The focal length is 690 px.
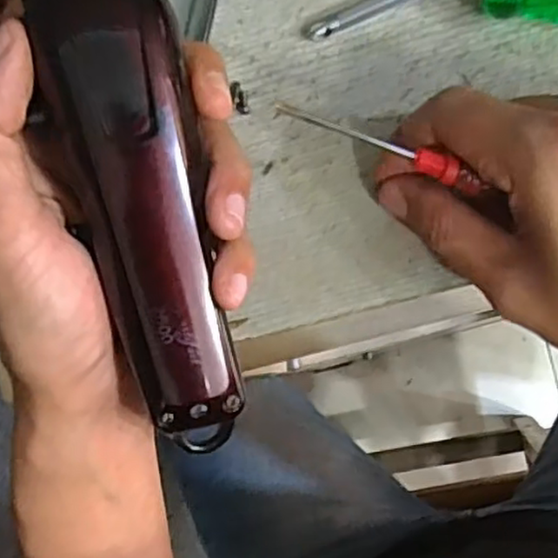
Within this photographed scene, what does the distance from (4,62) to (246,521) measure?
1.515ft

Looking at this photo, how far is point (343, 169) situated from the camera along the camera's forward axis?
11.38 inches

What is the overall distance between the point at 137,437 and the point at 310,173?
12.9 centimetres

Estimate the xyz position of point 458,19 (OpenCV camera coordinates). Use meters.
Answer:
(0.072, -0.100, 0.288)

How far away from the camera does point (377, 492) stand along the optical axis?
611mm

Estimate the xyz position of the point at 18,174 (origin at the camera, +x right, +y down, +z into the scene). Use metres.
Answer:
(-0.078, -0.030, 0.229)

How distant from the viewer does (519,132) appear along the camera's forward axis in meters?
0.21

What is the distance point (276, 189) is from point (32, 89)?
3.97 inches

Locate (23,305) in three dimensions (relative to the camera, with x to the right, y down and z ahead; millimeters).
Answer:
(-78, 10, 225)

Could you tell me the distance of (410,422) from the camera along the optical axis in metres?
1.15

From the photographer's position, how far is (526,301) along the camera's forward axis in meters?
0.23

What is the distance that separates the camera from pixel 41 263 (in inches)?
8.84

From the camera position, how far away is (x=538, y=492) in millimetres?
574

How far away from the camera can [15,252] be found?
8.71 inches

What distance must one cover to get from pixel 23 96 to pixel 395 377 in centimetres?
98.8

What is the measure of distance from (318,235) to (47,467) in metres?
0.14

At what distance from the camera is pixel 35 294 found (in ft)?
0.74
